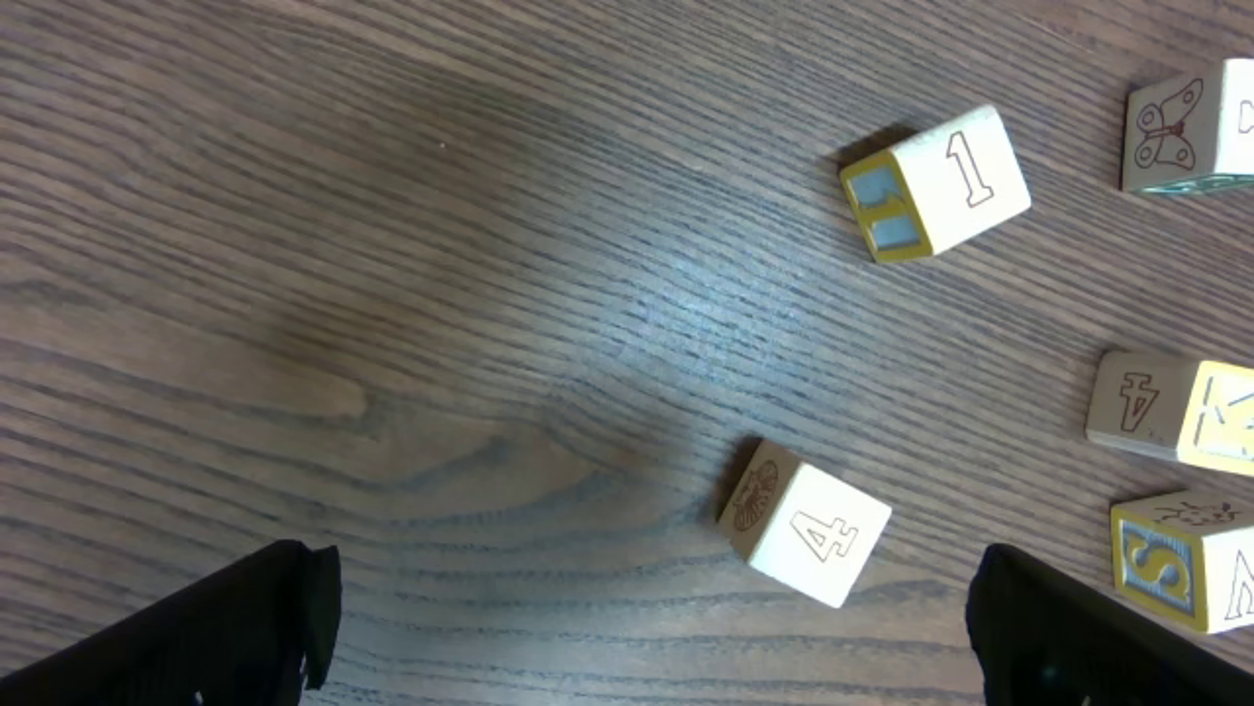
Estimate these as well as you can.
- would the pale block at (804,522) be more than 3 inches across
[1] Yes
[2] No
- [2] No
